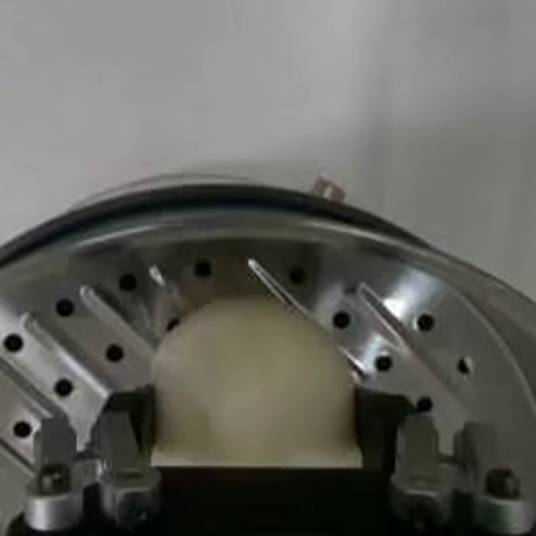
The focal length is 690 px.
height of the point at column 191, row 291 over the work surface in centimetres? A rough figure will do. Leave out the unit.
15
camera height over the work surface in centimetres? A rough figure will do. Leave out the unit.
40
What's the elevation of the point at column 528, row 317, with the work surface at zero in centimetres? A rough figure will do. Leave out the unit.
23
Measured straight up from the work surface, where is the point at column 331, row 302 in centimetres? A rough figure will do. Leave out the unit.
15
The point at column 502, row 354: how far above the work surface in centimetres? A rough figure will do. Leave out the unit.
16
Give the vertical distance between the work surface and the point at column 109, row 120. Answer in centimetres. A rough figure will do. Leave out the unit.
0
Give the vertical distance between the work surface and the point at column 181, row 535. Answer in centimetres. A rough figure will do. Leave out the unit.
29
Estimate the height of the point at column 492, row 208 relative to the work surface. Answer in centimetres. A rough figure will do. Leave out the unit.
0
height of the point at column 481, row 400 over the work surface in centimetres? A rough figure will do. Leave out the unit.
16
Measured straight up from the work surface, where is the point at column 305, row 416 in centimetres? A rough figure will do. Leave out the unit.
21
